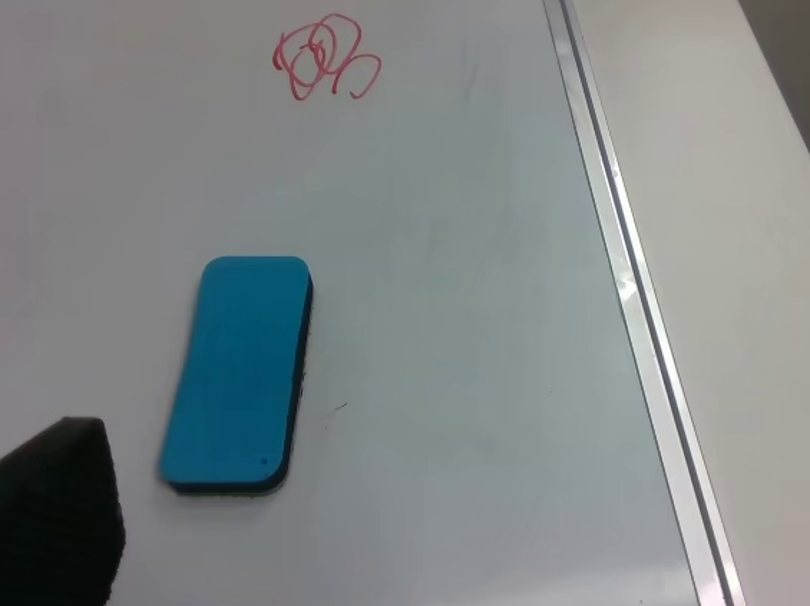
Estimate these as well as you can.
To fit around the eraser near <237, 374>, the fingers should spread 5.7 cm.
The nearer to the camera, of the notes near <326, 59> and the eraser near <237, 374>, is the eraser.
